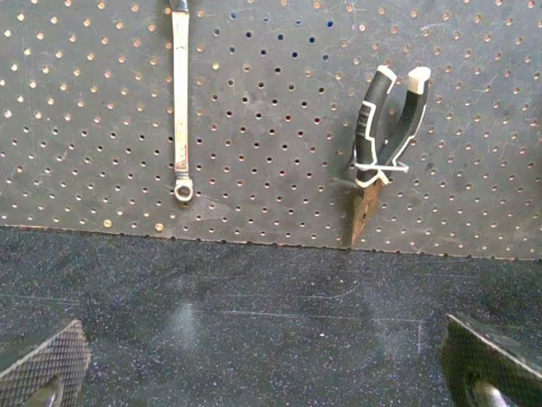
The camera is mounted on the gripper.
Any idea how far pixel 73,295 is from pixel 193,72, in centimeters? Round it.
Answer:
Around 21 centimeters
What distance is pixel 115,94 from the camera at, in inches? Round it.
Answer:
Around 12 inches
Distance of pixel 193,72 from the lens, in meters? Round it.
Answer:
Around 0.30 meters
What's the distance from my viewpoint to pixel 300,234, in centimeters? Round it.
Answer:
Around 38 centimeters
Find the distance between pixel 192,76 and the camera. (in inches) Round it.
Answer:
Around 12 inches
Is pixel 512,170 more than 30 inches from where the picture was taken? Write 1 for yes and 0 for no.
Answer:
0
